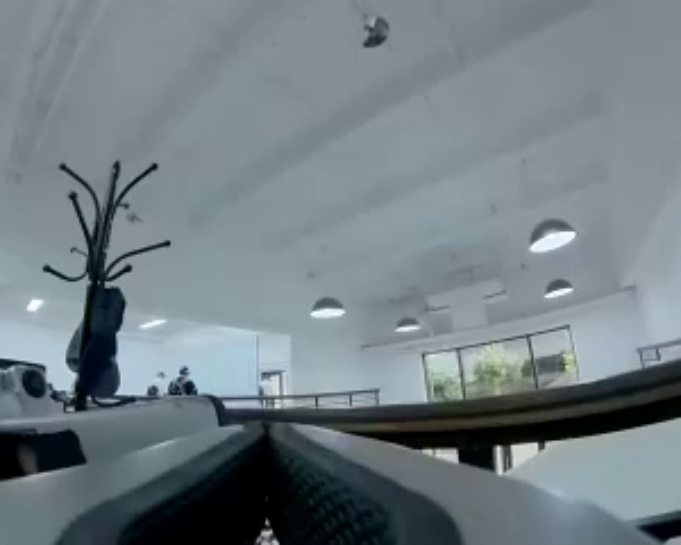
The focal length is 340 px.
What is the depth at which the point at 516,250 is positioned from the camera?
24.892ft

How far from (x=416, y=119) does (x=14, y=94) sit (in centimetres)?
482.1

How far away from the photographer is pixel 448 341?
354.89 inches

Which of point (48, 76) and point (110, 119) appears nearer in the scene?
point (48, 76)

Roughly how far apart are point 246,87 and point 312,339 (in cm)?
620.8

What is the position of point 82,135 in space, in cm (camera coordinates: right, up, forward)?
(-318.0, 174.7, 333.2)

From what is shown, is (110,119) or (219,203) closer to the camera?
(110,119)

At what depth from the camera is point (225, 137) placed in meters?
4.050

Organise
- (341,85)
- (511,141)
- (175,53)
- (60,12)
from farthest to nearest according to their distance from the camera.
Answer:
(511,141) > (341,85) > (175,53) > (60,12)

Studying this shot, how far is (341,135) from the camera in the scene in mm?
4321

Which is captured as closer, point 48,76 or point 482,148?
point 48,76

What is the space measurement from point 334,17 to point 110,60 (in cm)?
229.9

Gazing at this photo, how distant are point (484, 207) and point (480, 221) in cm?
43.7

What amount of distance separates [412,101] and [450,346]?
6.688 m

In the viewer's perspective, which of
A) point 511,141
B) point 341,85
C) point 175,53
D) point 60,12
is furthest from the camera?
point 511,141

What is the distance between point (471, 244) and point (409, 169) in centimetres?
282.5

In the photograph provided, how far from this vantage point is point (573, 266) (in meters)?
7.621

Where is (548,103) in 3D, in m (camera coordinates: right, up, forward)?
(2.852, 2.166, 4.119)

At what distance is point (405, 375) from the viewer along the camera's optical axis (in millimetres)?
8798

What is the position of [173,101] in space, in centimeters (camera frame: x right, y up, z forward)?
(-184.3, 198.0, 332.2)

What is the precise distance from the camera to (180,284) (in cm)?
674.1

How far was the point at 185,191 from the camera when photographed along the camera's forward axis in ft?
16.161

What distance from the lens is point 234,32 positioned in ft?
9.015
